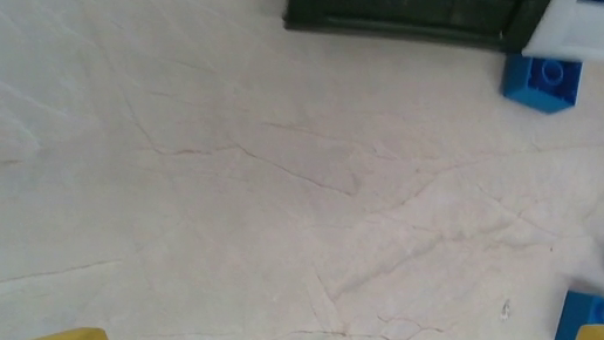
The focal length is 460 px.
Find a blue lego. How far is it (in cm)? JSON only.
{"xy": [542, 82], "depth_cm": 23.8}
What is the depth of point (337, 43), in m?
0.23
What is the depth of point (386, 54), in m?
0.24
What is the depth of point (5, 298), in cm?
18.6
